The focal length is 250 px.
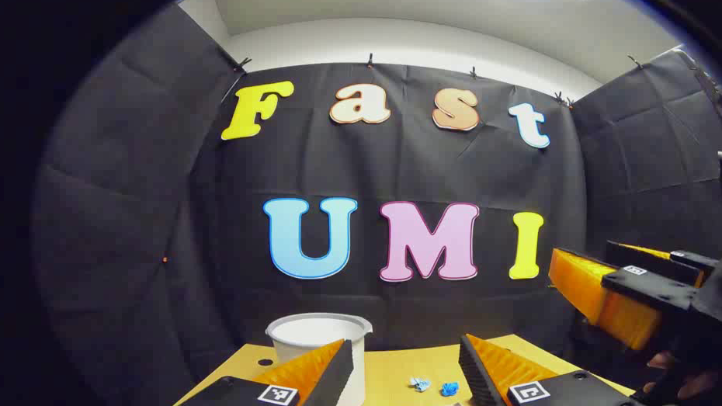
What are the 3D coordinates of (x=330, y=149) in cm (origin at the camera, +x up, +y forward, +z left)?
(21.6, 86.1, 11.2)

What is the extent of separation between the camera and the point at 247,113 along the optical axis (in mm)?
919

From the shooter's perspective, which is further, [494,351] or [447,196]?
[447,196]

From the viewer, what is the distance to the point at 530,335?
0.673m

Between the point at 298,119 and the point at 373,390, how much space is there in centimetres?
105.2

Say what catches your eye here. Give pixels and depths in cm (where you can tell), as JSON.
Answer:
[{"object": "white garbage bin", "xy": [352, 379]}, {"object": "yellow wooden desktop", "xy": [386, 387], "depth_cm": 48.7}]

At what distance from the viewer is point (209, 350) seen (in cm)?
69.2

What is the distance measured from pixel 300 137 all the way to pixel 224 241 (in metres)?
0.510

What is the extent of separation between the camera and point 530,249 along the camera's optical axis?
752 mm

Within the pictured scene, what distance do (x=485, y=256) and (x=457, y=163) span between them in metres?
0.394

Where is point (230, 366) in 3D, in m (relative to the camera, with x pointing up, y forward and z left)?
(-0.545, 0.541, 0.450)

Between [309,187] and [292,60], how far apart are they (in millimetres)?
828

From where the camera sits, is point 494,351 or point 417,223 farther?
point 417,223

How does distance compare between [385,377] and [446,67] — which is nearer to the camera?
[385,377]

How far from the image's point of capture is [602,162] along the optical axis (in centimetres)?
68.8

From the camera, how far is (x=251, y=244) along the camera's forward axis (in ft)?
2.658

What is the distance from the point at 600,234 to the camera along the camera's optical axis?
675 mm

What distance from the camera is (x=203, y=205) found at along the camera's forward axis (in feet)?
2.829
